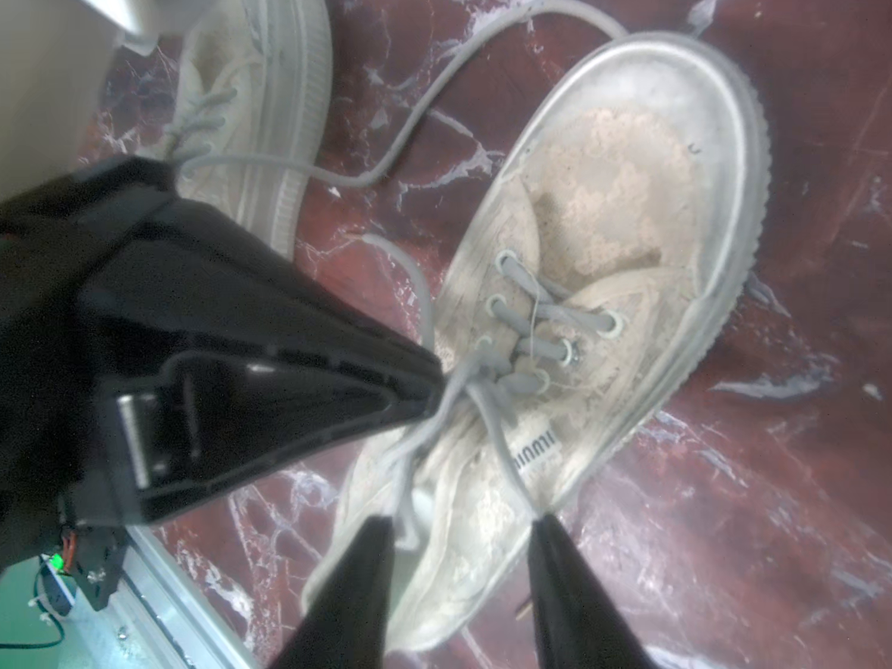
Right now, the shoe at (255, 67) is 239 millimeters from the gripper tips.
